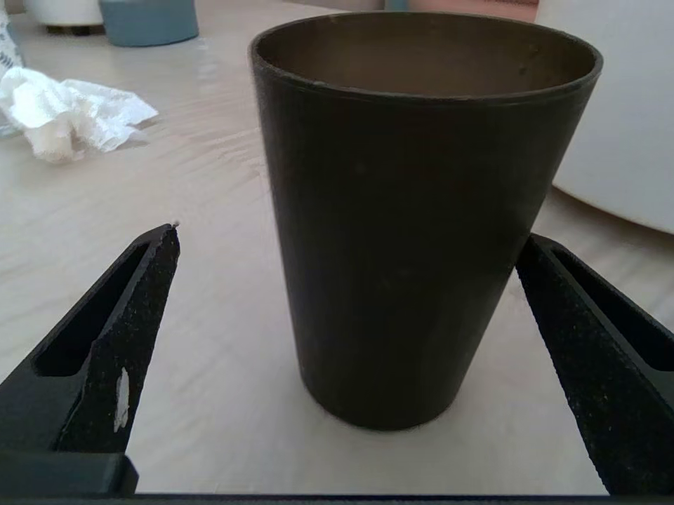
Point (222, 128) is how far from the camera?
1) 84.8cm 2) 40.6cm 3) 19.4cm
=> 2
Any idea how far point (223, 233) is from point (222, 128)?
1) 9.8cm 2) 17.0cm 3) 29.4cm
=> 2
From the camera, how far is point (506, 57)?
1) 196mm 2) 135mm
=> 2
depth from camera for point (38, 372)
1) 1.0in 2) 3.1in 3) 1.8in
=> 2
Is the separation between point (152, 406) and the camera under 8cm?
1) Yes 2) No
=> 2
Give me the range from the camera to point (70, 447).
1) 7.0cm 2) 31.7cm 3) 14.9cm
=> 1
